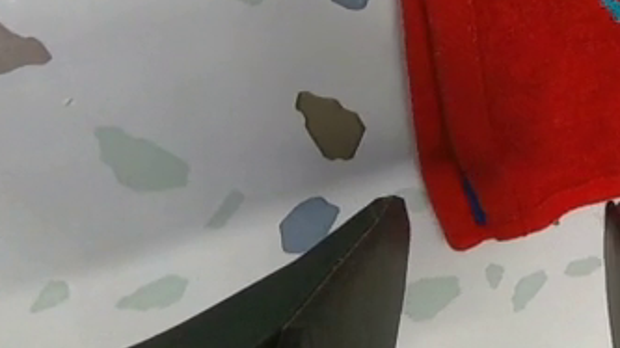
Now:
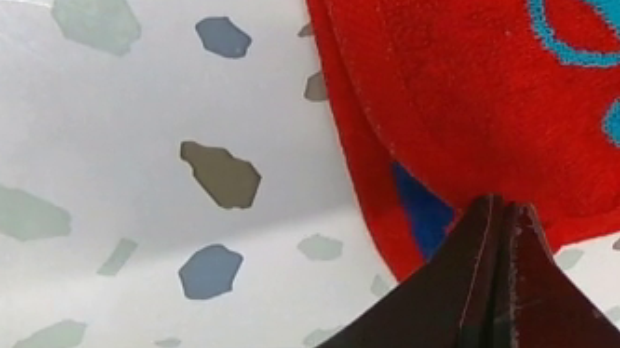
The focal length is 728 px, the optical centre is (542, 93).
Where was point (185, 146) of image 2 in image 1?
[301, 96]
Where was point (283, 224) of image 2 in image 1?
[377, 174]
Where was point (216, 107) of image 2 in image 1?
[334, 57]
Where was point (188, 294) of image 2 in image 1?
[286, 247]
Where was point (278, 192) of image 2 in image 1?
[379, 144]
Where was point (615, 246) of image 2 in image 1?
out of view
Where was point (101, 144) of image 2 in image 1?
[225, 93]
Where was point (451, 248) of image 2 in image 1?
on the gripper
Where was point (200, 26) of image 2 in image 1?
out of view
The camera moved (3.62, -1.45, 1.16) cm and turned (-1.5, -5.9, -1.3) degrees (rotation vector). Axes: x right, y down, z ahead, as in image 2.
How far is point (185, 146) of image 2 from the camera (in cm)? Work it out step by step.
Match in image 1: (301, 96)
Lens distortion: small
Corrected for the turn = (301, 96) rotated by (1.5, 5.9, 1.3) degrees = (382, 73)
Shift in x = 382 - 185 = 197 px
Pixels from centre = 382 - 542 = -160 px
Depth = (focal length · move right - pixels from centre · move ahead) / shift = (728 · 3.62 - (-160) · 1.16) / 197 = (2635.36 - (-185.6)) / 197 = 2820.96 / 197 = 14.3 cm
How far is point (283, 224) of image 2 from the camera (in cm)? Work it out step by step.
Match in image 1: (377, 174)
Lens distortion: small
Corrected for the turn = (377, 174) rotated by (1.5, 5.9, 1.3) degrees = (453, 151)
Shift in x = 453 - 283 = 170 px
Pixels from centre = 453 - 542 = -89 px
Depth = (focal length · move right - pixels from centre · move ahead) / shift = (728 · 3.62 - (-89) · 1.16) / 170 = (2635.36 - (-103.24)) / 170 = 2738.6 / 170 = 16.1 cm
